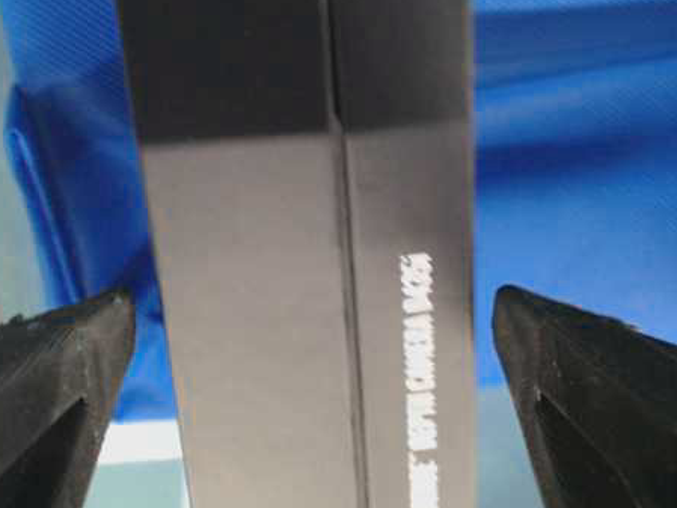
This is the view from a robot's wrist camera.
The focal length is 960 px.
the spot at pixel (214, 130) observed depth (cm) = 14.8
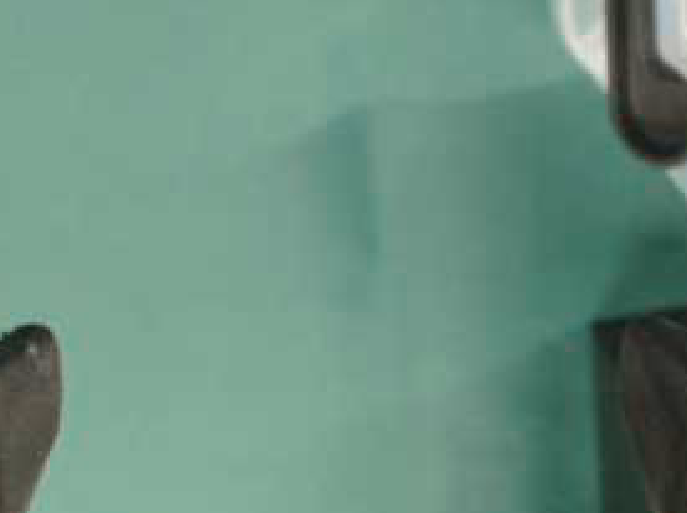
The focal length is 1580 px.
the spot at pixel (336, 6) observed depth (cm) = 38.6
